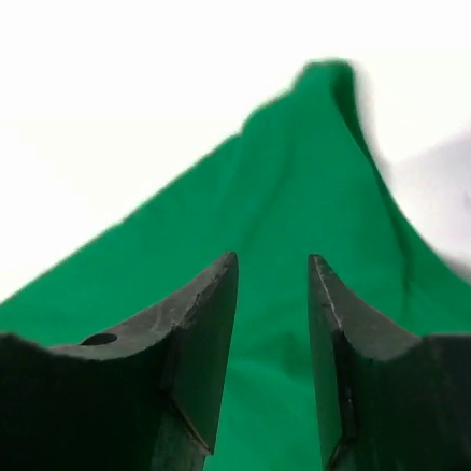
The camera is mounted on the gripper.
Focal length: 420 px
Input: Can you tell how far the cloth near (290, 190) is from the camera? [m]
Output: 0.266
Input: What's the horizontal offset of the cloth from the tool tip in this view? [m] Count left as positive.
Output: -0.007
